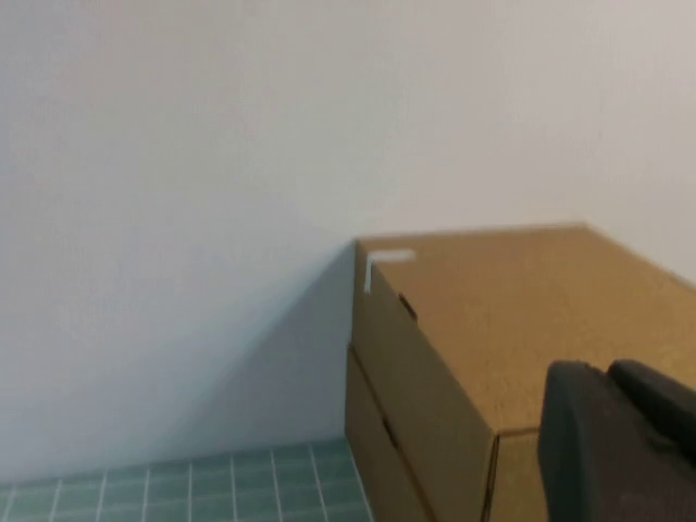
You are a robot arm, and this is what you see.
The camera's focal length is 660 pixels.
Find how much deeper point column 200, row 421 is than point column 446, row 301 in this image.
Options: 27.6 centimetres | 12.9 centimetres | 18.8 centimetres
-> 18.8 centimetres
Along the viewing direction, how far away is point column 127, row 251?
Options: 32.6 centimetres | 69.7 centimetres | 149.1 centimetres | 15.3 centimetres
-> 69.7 centimetres
From the camera's point of view, is point column 128, row 502 or the top box seen at column 511, row 315 farther away?
Options: point column 128, row 502 | the top box seen at column 511, row 315
-> point column 128, row 502
